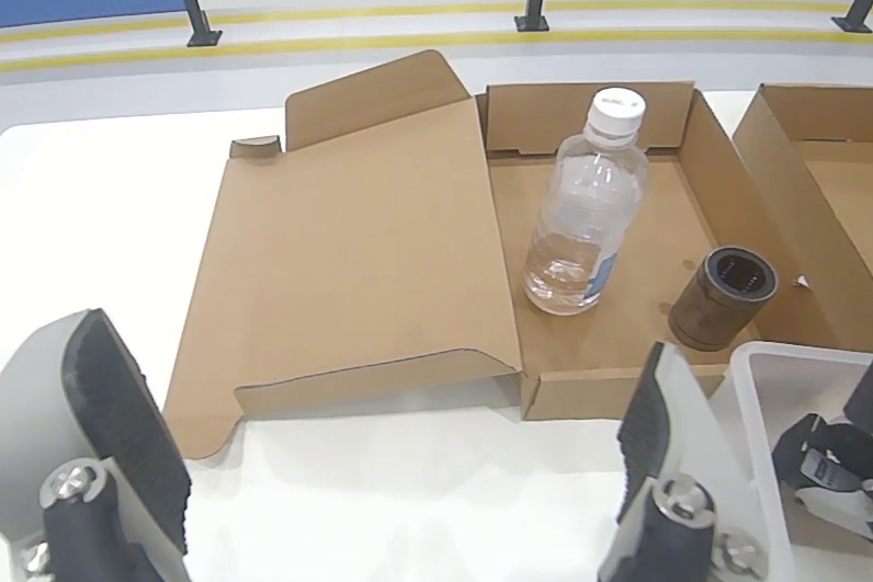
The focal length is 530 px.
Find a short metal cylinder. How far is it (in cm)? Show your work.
Pixel: (733, 281)
Endpoints: (693, 275), (748, 322)
Span in the image = √((748 − 693)² + (322 − 275)²) = 72 px
Real span ≈ 5.1 cm
Distance from the camera = focal length × real span ÷ span in the image = 530 × 5.1 ÷ 72 = 37.5 cm
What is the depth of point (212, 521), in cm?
36.0
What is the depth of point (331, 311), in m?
0.417
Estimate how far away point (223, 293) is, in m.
0.462
